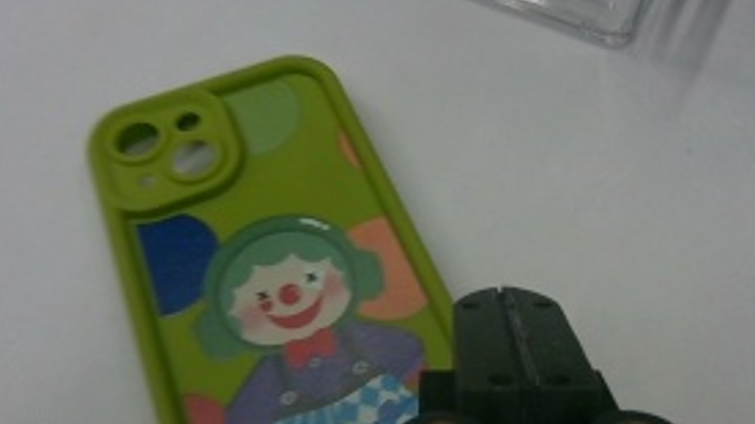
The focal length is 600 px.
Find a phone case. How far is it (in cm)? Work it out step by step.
Location: (285, 291)
Edges: (137, 337), (426, 254)
Apparent size = √((426 - 137)² + (337 - 254)²) = 301 px
Actual size ≈ 7.7 cm
Distance = focal length × actual size / apparent size = 600 × 7.7 / 301 = 15.3 cm
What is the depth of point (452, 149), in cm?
19.1
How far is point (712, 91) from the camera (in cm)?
20.4
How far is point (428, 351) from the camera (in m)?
0.15
